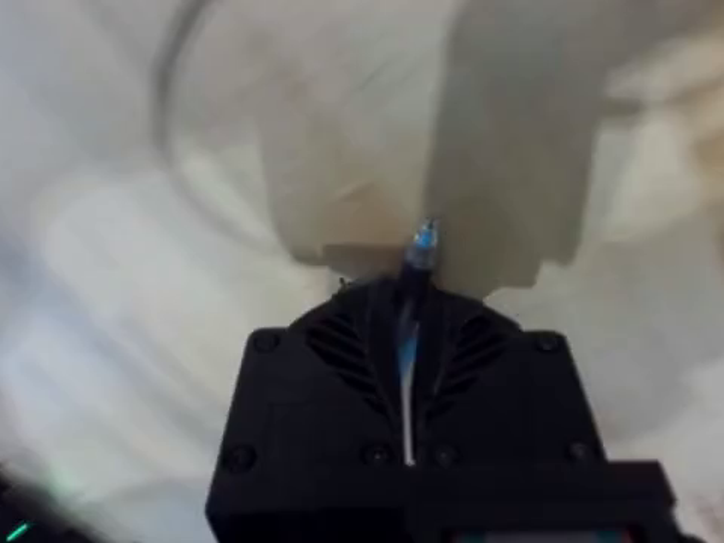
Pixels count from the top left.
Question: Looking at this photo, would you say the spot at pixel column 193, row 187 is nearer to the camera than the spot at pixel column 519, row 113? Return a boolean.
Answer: false

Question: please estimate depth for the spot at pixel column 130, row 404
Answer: around 27.4cm

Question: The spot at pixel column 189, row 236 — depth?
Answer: around 20.9cm

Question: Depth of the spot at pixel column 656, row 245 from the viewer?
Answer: around 17.8cm

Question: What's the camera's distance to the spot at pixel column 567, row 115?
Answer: around 15.9cm

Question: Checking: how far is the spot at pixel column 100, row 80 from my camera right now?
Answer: around 17.9cm

